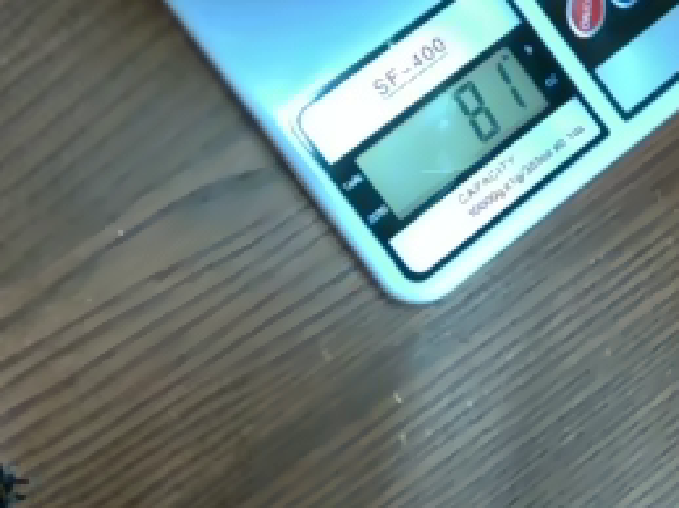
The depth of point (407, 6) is 219mm.
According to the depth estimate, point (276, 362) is 235mm from the camera.
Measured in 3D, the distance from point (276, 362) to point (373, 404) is 28mm.
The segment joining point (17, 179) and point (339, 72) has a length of 92mm.
